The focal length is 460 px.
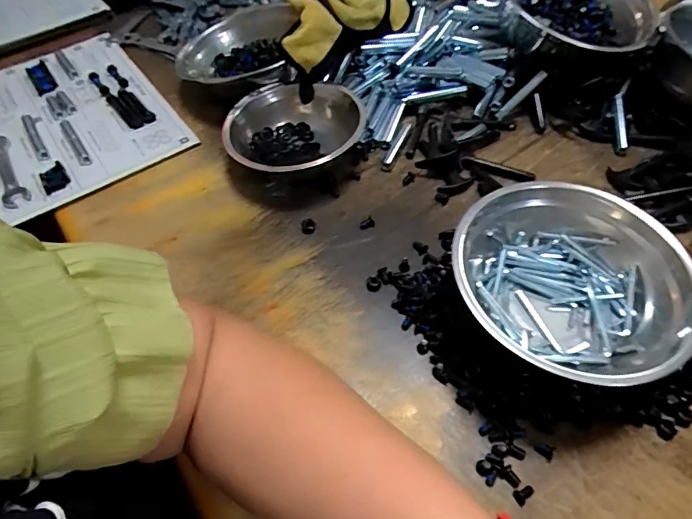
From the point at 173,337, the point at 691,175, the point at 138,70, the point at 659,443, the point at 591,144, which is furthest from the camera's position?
the point at 138,70

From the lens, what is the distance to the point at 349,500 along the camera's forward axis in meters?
0.235

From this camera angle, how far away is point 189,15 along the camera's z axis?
2.702 feet

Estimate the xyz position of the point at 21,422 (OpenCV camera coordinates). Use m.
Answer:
(-0.126, 0.063, 0.177)

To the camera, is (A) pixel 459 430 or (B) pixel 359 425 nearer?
(B) pixel 359 425

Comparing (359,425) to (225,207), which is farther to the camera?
(225,207)

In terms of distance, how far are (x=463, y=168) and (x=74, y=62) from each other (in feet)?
2.160

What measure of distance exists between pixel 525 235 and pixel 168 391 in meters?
0.394

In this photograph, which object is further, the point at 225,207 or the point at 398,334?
the point at 225,207

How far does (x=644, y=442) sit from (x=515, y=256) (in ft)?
0.683

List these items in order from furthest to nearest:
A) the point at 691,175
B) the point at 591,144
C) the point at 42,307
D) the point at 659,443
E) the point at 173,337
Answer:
the point at 591,144 > the point at 691,175 > the point at 659,443 > the point at 173,337 > the point at 42,307

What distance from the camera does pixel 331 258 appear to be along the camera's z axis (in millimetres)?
551

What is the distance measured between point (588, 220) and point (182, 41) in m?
0.721

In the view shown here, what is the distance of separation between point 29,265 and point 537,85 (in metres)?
0.674

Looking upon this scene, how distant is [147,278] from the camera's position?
26.7 cm

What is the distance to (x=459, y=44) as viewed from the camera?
2.330 feet

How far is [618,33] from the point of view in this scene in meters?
0.725

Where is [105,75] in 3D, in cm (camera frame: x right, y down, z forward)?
(-38.7, -29.5, 73.7)

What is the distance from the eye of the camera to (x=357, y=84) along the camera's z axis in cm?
71.1

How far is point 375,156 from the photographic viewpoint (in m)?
0.643

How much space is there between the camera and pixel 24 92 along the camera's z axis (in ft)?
2.411

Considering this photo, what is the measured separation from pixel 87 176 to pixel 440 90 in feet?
1.699

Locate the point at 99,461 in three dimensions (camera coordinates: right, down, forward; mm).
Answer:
(-126, 103, 234)
